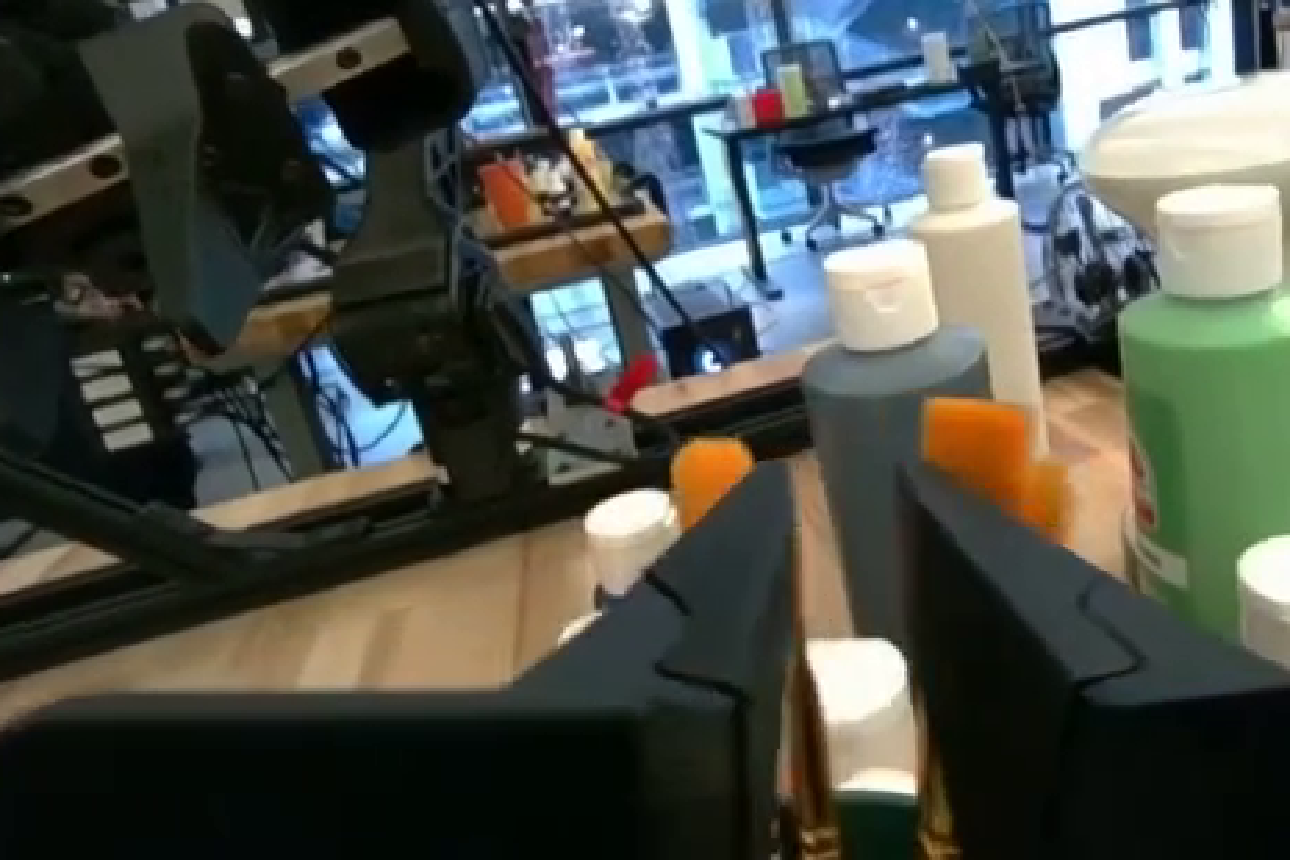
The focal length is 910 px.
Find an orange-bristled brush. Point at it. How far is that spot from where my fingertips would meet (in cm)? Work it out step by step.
Where the fingertips would meet: pixel (862, 506), depth ≈ 10.9 cm
Orange-bristled brush: pixel (714, 459), depth ≈ 12.0 cm
Ahead = object depth - fingertip depth = 12.0 - 10.9 = 1.1 cm
Right of the fingertips ≈ -1.9 cm
Down from the fingertips ≈ -0.4 cm
Total distance = √(ahead² + right² + down²) = √(1.1² + (-1.9)² + (-0.4)²) = 2.2 cm
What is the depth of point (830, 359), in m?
0.238
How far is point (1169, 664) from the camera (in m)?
0.061
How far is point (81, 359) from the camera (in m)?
1.395
